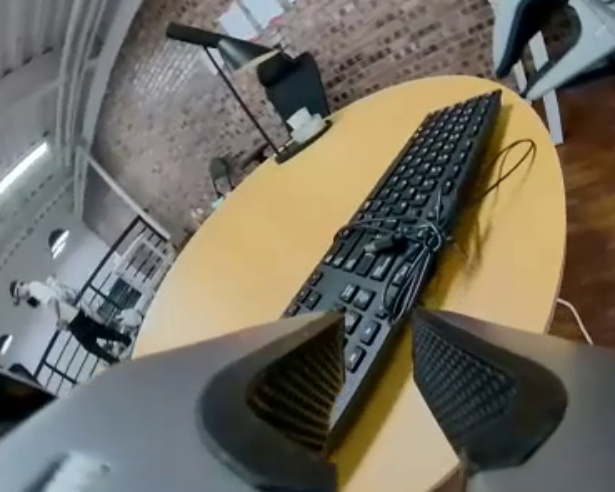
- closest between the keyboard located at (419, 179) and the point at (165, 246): The keyboard located at (419, 179).
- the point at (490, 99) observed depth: 8.8 inches.
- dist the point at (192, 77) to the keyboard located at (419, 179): 101.5 inches.
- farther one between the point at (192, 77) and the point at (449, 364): The point at (192, 77).
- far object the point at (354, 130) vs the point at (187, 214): The point at (187, 214).
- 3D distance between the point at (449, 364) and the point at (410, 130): 15.4 inches.
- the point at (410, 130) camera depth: 14.4 inches.
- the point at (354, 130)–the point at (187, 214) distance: 158.6 inches.
